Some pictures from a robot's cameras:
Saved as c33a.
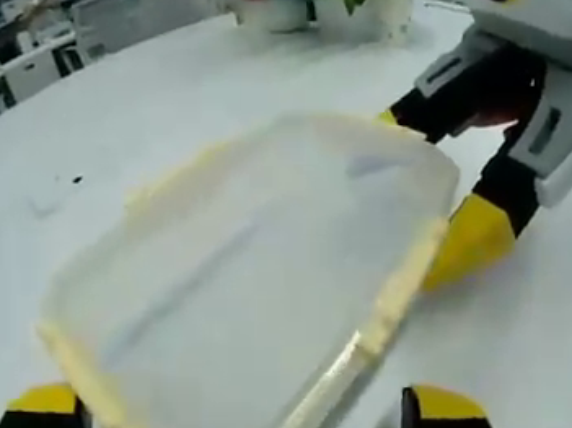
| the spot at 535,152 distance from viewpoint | 5 inches |
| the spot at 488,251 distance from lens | 5 inches |
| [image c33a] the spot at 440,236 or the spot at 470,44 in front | The spot at 440,236 |
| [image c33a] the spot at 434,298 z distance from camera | 7 inches |
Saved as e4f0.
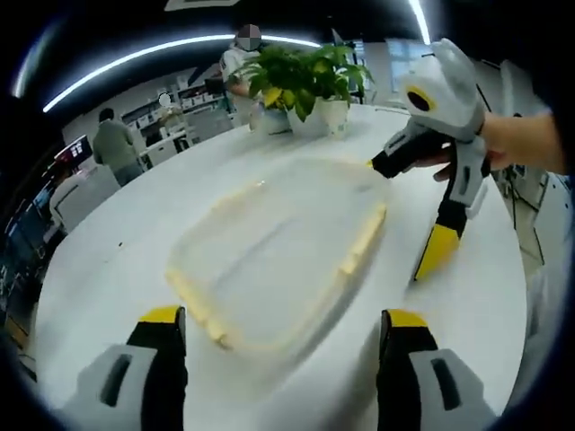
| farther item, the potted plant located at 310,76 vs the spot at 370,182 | The potted plant located at 310,76 |
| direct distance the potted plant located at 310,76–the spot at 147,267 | 21 inches |
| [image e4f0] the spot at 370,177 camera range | 11 inches |
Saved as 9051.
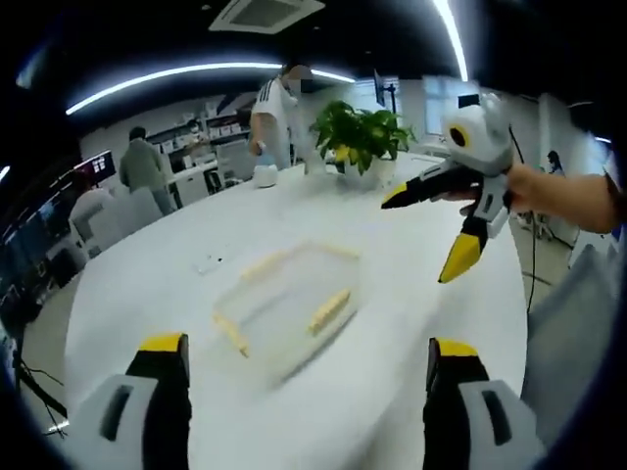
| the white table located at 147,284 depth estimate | 15 inches |
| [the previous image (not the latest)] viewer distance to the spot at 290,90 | 16 inches |
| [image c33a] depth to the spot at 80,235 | 9 inches |
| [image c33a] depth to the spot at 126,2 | 81 inches |
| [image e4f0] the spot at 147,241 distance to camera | 10 inches |
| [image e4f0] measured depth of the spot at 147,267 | 8 inches |
